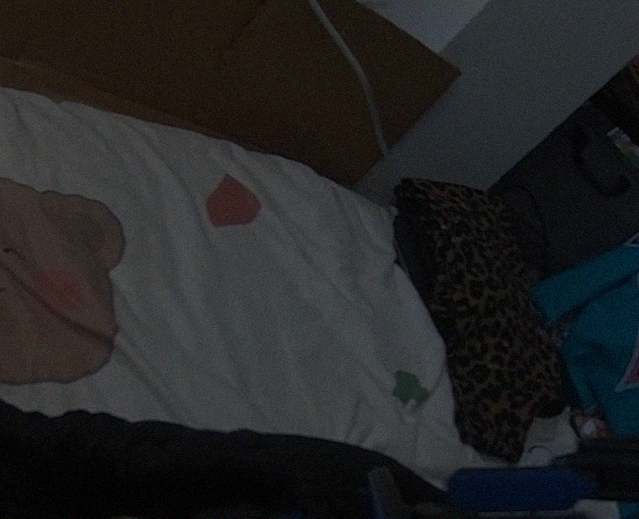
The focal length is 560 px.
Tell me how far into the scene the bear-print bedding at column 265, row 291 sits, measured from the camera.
46.0 cm
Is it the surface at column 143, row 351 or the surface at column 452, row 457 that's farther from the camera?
the surface at column 452, row 457
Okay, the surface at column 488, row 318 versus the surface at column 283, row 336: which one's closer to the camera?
the surface at column 283, row 336
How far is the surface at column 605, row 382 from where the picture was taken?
63.8 cm
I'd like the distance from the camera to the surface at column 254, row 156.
57.6 cm
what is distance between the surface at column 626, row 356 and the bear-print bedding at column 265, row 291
47.4 cm
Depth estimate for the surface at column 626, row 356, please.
61.7 cm
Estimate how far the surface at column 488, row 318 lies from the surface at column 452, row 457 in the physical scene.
15.7 cm
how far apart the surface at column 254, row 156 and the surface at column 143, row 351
29.0 cm
